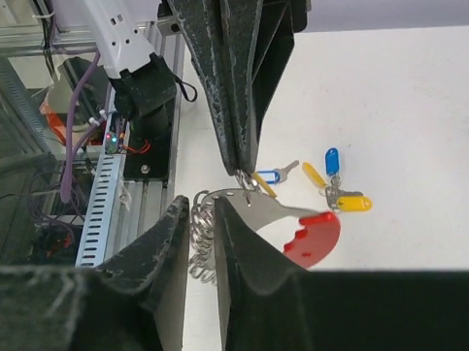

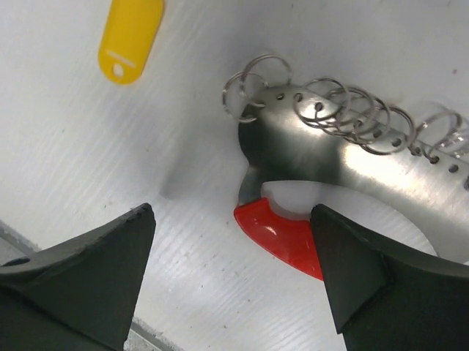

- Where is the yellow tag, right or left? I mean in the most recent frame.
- left
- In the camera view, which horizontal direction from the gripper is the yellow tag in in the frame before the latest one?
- right
